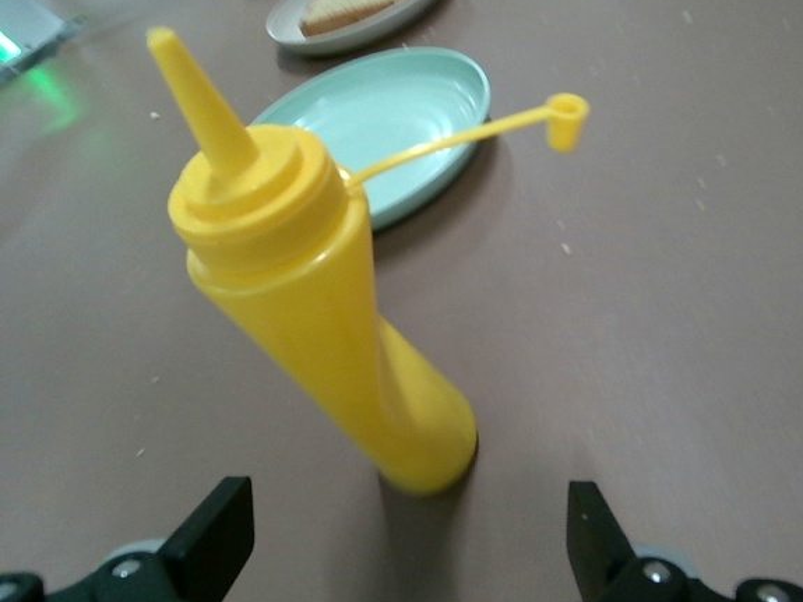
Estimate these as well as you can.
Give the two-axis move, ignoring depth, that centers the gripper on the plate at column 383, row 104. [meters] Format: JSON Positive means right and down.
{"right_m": -0.038, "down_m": -0.176}
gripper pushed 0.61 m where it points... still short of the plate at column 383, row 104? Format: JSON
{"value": false}
